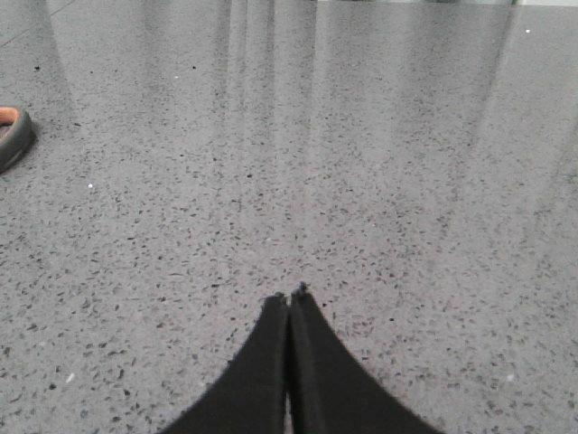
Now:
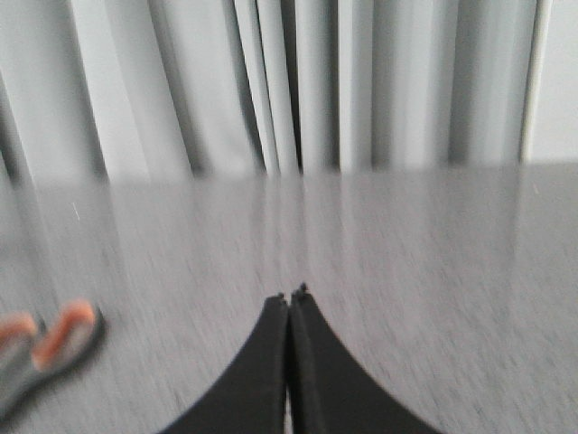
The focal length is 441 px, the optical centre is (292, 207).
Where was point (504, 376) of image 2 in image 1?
[478, 202]
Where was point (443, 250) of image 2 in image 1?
[426, 84]
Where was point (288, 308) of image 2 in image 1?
on the gripper
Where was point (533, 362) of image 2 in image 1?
[509, 190]
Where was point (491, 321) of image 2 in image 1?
[470, 152]
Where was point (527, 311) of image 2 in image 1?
[508, 145]
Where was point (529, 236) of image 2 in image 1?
[517, 76]
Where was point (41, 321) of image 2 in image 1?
out of view
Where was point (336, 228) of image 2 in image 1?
[309, 57]
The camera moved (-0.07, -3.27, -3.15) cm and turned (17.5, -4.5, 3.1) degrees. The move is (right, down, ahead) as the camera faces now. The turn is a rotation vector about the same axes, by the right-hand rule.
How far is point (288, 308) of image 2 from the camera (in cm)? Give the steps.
In image 1: it moves with the camera, so can't triangulate
Estimated depth ≈ 10.3 cm
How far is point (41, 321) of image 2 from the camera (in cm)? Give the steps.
In image 1: out of view, so can't triangulate
Estimated depth ≈ 33.0 cm
